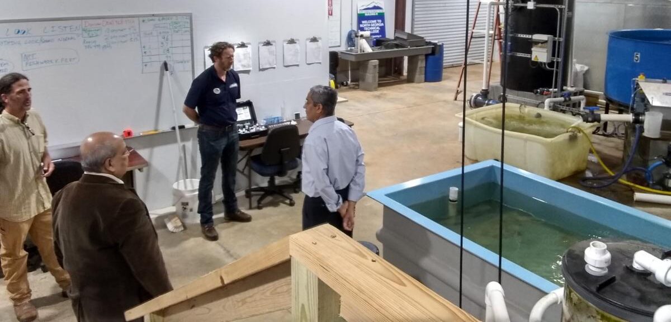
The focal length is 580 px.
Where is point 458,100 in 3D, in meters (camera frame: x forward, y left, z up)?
(10.49, -2.21, 1.08)

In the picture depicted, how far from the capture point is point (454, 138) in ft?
26.9

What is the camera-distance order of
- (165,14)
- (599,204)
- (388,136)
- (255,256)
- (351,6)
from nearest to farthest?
(255,256) < (599,204) < (165,14) < (388,136) < (351,6)

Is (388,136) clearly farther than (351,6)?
No

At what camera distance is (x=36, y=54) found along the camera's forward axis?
467 centimetres

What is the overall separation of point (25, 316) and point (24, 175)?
963 mm

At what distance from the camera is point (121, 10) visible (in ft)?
16.4

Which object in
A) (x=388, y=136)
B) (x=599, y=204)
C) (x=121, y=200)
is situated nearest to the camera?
(x=121, y=200)

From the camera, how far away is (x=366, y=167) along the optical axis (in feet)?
22.8

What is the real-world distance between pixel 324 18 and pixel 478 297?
3.80m

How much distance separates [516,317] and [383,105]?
7093mm

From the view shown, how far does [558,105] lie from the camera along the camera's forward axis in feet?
24.3

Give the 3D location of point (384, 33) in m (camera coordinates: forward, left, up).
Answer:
(11.96, -1.01, 2.60)

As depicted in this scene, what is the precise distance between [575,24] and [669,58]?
2941mm

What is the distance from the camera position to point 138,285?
9.14ft

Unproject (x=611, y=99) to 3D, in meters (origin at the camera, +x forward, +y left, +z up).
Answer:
(6.95, -3.28, 0.73)

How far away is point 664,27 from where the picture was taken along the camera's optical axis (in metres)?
7.98

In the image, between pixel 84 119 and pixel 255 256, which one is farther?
pixel 84 119

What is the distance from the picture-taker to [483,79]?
30.5 feet

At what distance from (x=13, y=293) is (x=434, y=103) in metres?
7.69

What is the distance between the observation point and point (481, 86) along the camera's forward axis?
36.6ft

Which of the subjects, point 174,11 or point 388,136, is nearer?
point 174,11

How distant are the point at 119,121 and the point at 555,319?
3.97 meters
